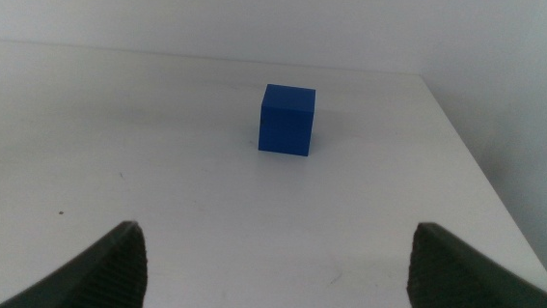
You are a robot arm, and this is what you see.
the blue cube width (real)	2.0 inches.
